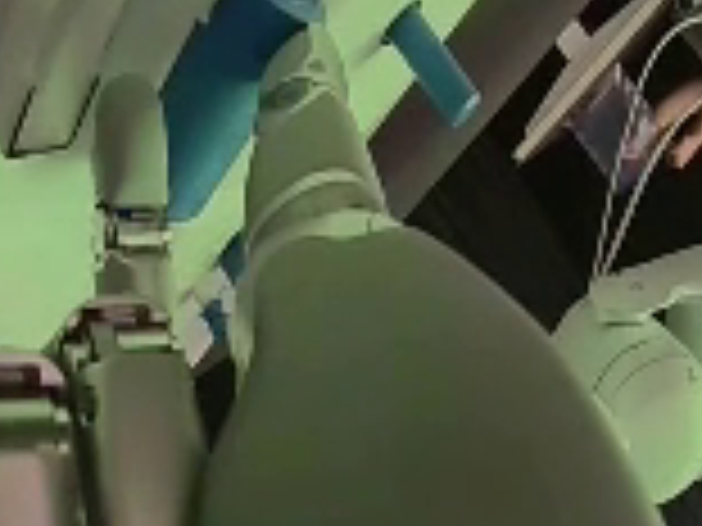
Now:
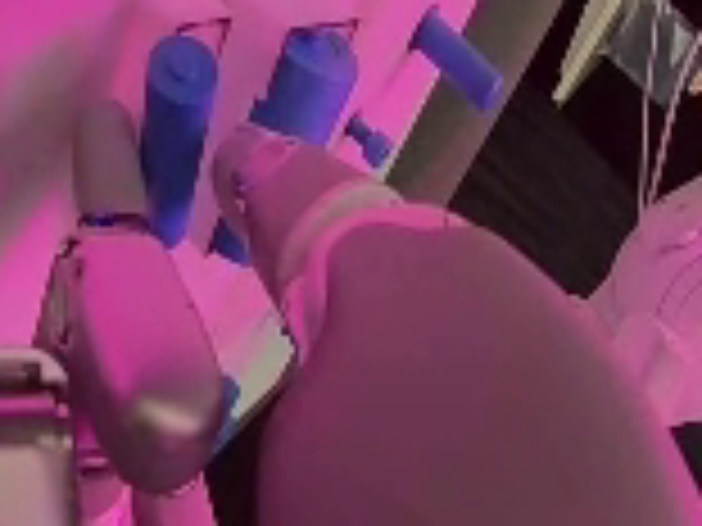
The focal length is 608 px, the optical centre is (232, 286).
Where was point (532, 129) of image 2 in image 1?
[486, 184]
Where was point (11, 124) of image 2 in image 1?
out of view
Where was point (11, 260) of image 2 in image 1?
out of view
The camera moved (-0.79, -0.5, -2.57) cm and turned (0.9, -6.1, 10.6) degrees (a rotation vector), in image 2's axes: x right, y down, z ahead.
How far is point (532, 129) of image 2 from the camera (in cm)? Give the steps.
Match in image 1: (486, 184)
Lens distortion: too large to triangulate
Depth by eye ≈ 232.7 cm
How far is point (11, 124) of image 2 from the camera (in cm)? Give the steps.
Match in image 1: out of view, so can't triangulate
Depth by eye ≈ 12.1 cm
